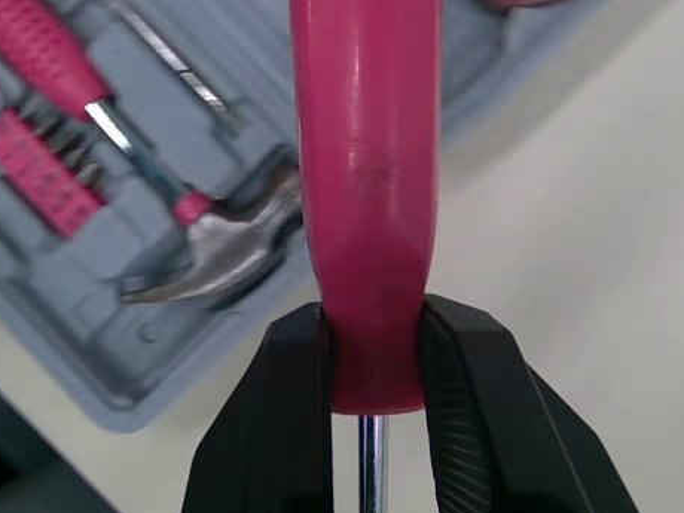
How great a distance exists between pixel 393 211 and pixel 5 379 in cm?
19.2

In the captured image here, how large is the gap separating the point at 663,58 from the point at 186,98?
15.3 centimetres

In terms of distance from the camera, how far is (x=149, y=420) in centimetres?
19.2

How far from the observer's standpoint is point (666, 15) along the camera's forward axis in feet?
0.620

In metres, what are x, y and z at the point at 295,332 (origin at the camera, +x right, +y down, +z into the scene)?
(-0.007, 0.011, 0.082)

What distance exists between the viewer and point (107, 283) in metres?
0.200

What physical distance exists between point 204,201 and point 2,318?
78 mm

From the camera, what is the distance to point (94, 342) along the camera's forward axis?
200mm

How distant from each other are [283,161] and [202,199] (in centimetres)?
2.9

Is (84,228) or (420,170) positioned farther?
(84,228)

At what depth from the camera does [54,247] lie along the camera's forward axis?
0.200 m

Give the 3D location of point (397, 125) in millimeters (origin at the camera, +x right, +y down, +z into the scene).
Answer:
(8, -19, 85)

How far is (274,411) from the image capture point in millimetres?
67

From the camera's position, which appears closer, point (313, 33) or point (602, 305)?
point (313, 33)

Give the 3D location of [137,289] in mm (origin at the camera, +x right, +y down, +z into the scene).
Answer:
(-70, 11, 199)

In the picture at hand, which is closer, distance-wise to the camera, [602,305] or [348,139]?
[348,139]

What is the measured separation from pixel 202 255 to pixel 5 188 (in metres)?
0.075

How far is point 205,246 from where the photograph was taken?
0.194 meters

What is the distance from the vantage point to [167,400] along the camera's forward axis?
0.193 meters

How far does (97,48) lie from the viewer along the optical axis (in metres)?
0.191
